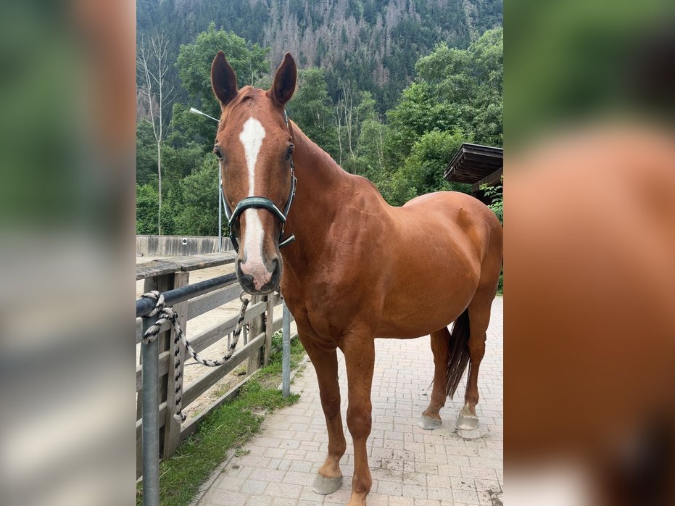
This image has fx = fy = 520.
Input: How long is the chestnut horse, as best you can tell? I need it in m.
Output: 2.11
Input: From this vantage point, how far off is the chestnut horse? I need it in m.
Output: 2.36
